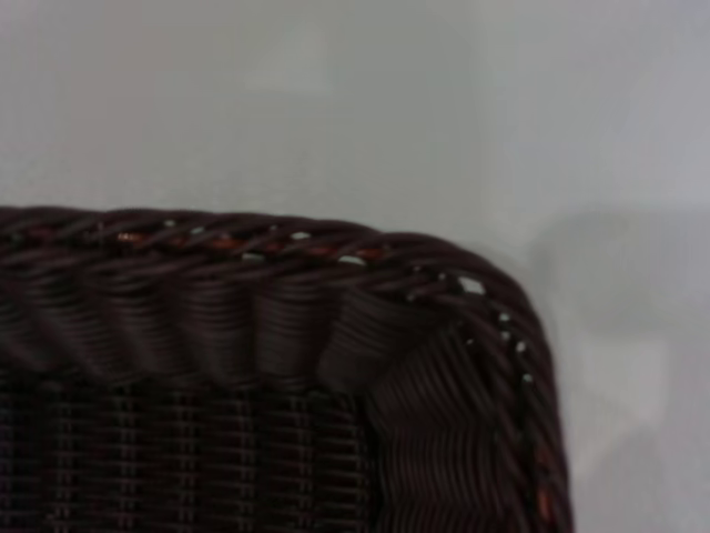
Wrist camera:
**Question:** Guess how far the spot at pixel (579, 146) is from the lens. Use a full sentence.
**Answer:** The estimated depth of the spot at pixel (579, 146) from the camera is 30.0 cm.

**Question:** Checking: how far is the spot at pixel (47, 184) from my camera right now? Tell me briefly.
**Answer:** The depth at the spot at pixel (47, 184) is 28.8 cm.

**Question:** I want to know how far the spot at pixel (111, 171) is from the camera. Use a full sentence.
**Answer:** The range from the camera to the spot at pixel (111, 171) is 29.0 cm.

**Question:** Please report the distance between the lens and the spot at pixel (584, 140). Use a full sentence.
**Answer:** The spot at pixel (584, 140) is at a depth of 30.1 cm.

